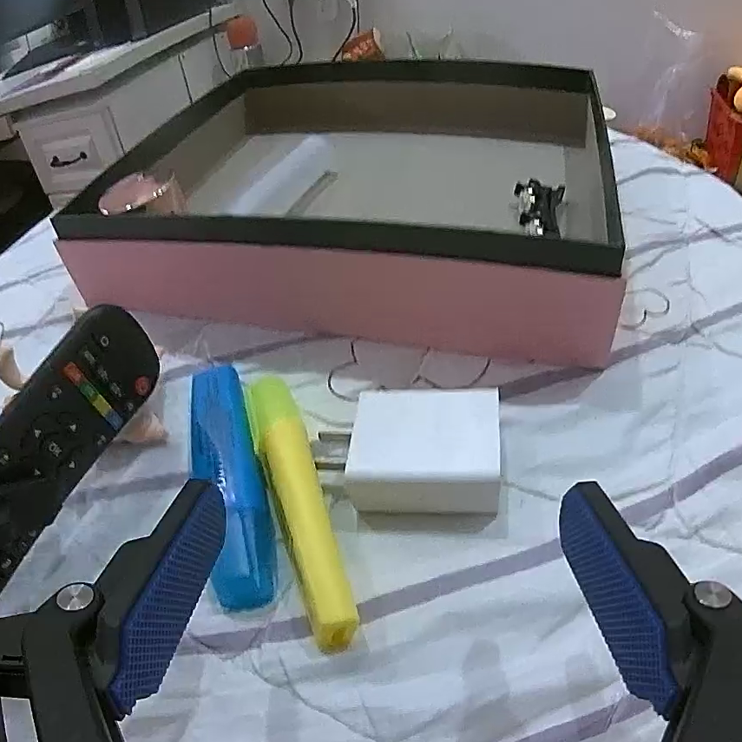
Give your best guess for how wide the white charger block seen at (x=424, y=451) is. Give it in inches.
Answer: around 1.9 inches
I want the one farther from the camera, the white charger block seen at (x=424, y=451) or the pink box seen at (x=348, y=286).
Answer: the pink box
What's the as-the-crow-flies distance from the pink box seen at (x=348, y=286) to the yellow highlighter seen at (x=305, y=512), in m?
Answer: around 0.097 meters
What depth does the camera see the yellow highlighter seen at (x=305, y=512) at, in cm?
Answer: around 15.6 centimeters
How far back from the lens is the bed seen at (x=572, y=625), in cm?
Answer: around 13.8 centimeters
